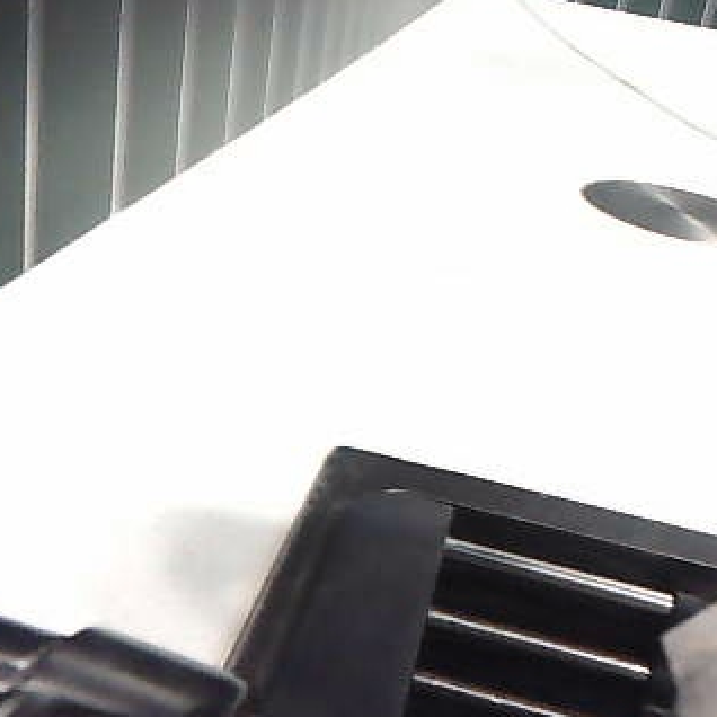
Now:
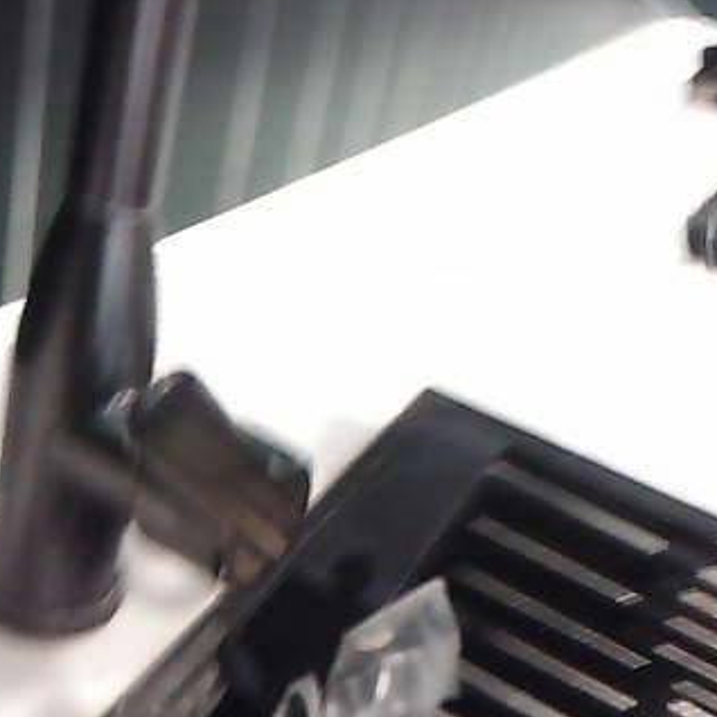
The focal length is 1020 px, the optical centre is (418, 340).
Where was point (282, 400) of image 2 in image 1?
[153, 514]
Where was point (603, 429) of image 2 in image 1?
[552, 459]
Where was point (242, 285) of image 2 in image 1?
[66, 366]
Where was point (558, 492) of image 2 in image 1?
[527, 557]
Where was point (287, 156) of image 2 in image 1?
[96, 189]
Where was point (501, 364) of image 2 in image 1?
[412, 401]
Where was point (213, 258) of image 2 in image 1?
[19, 341]
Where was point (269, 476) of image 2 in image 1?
out of view
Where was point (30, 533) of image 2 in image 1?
out of view
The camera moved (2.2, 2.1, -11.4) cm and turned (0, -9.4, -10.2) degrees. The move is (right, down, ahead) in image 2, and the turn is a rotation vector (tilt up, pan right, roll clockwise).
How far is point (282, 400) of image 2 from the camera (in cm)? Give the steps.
Same point in image 1: (153, 514)
Lens distortion: small
Corrected for the turn = (153, 514) rotated by (0, 9.4, 10.2) degrees = (299, 475)
Disparity in y = 475 - 400 = 75 px
Pixels from centre = 475 - 340 = 135 px
Depth = (focal length * move down - pixels from centre * move ahead) / disparity = (1020 * 2.1 - 135 * (-11.4)) / 75 = (2142 - (-1539)) / 75 = 3681 / 75 = 49.1 cm
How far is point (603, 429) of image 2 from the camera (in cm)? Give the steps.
Same point in image 1: (552, 459)
Lens distortion: small
Corrected for the turn = (552, 459) rotated by (0, 9.4, 10.2) degrees = (702, 501)
Disparity in x = 702 - 603 = 99 px
Pixels from centre = 702 - 418 = 284 px
Depth = (focal length * move right - pixels from centre * move ahead) / disparity = (1020 * 2.2 - 284 * (-11.4)) / 99 = (2244 - (-3237.6)) / 99 = 5481.6 / 99 = 55.4 cm
